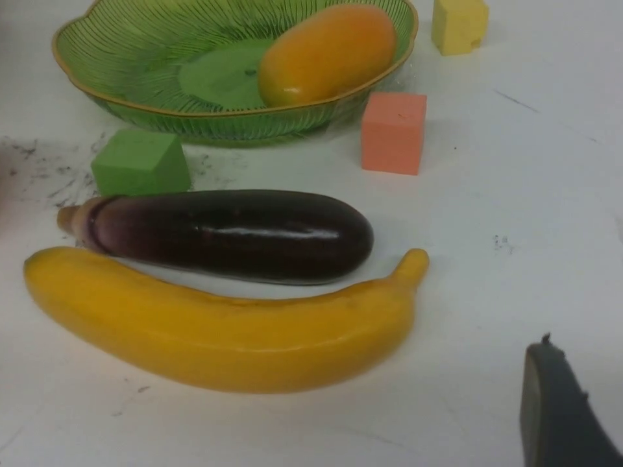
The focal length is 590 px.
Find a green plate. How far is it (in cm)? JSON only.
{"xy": [159, 57], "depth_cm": 45.5}
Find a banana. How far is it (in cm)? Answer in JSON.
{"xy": [228, 344], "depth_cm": 23.0}
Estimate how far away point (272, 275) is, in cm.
27.9
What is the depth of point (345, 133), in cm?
38.8
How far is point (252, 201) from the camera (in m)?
0.28
